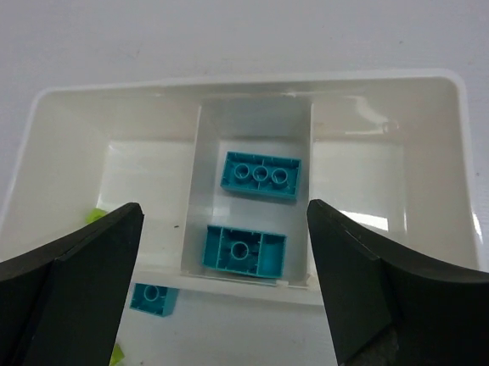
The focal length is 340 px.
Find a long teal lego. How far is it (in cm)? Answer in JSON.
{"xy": [244, 252], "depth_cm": 24.9}
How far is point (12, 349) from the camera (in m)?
0.07
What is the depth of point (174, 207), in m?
0.31
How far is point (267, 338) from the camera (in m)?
0.27
